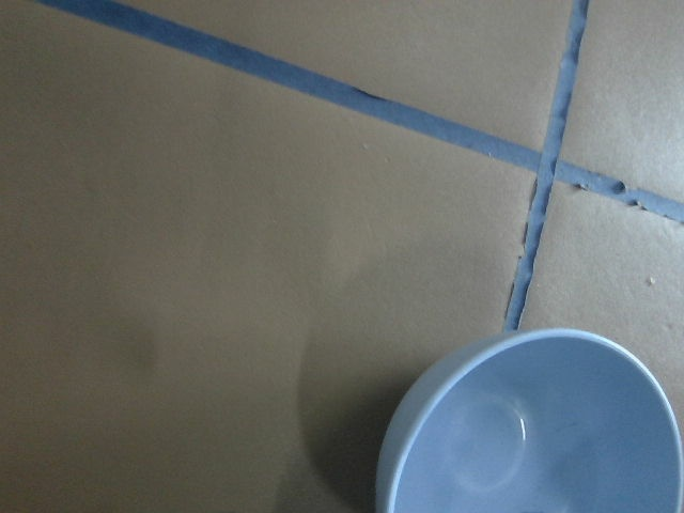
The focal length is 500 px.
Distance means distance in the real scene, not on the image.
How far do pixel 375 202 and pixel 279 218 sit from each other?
0.146 ft

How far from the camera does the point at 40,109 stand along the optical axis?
0.189 meters

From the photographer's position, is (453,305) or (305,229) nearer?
(305,229)

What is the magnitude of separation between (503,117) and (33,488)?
260 millimetres

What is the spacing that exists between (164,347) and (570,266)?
0.658 ft

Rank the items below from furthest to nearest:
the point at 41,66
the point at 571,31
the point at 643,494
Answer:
the point at 571,31
the point at 643,494
the point at 41,66

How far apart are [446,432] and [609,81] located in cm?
19.7

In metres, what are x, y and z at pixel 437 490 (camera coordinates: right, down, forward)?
(0.043, 0.104, 0.224)

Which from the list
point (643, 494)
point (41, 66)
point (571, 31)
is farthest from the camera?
point (571, 31)

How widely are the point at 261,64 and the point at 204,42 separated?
2.4 centimetres

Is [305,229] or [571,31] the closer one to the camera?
[305,229]

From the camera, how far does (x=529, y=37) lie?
244 millimetres

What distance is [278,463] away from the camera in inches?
8.63

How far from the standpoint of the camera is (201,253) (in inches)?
8.15

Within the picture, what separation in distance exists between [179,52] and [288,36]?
4.6cm

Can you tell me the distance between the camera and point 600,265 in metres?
0.262

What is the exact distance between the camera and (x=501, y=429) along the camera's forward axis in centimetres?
23.4

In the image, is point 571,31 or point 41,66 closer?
point 41,66

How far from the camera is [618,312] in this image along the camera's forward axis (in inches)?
10.49

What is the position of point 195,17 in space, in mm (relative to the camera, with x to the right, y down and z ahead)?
(-60, -98, 202)

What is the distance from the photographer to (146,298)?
0.202m

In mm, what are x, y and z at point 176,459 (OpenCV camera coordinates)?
(-69, 84, 208)

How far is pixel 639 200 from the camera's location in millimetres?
267
